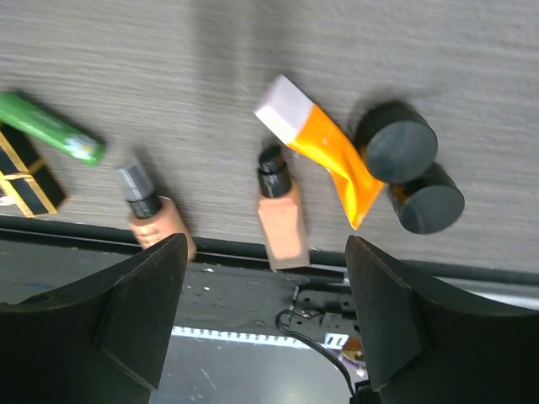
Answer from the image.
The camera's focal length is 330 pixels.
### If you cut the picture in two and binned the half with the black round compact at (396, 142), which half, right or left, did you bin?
right

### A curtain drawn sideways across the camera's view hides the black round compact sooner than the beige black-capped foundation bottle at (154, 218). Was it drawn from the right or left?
right

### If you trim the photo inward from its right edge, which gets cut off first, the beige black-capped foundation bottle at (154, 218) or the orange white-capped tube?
the orange white-capped tube

